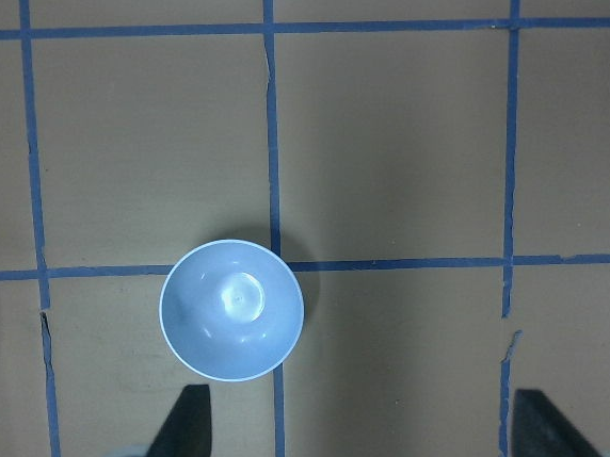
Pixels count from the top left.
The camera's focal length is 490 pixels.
line length pixel (x=97, y=289) to pixel (x=68, y=388) (mm): 115
viewer distance to pixel (x=530, y=396) (mm): 138
range pixel (x=143, y=141) to pixel (x=367, y=218) (mm): 244
depth reading for pixel (x=68, y=388) (mm): 530
pixel (x=367, y=218) range from camera (mm): 515
range to pixel (x=143, y=141) (mm): 509
camera depth of pixel (x=97, y=289) (mm): 522
